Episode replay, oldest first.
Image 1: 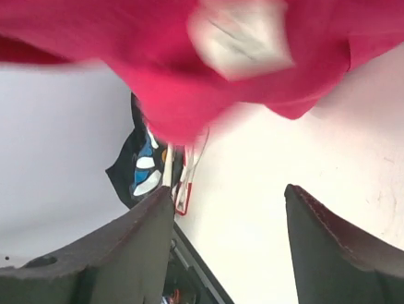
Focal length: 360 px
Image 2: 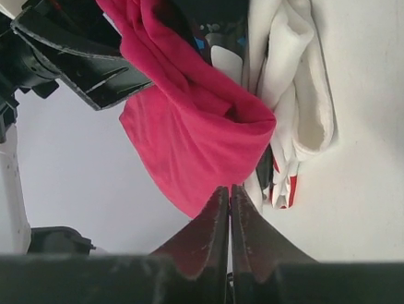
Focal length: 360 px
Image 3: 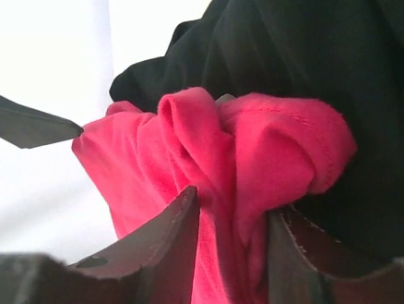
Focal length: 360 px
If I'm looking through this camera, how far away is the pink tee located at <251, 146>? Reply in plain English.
Depth: 11.4 centimetres.
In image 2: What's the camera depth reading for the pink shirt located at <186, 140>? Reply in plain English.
About 25.4 centimetres.
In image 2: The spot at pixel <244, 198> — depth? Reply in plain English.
The depth is 12.4 centimetres.
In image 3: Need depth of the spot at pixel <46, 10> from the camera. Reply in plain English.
It's about 67.1 centimetres away.
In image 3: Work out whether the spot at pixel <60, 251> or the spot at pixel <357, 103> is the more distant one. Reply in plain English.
That would be the spot at pixel <60, 251>.
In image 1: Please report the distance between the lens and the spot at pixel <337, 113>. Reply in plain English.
It's 36.2 centimetres away.
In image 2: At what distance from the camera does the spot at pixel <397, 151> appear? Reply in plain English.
Estimated at 15.1 centimetres.
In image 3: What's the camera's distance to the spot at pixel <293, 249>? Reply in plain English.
Roughly 8.9 centimetres from the viewpoint.
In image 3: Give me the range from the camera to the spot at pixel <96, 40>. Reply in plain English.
I'd say 73.0 centimetres.
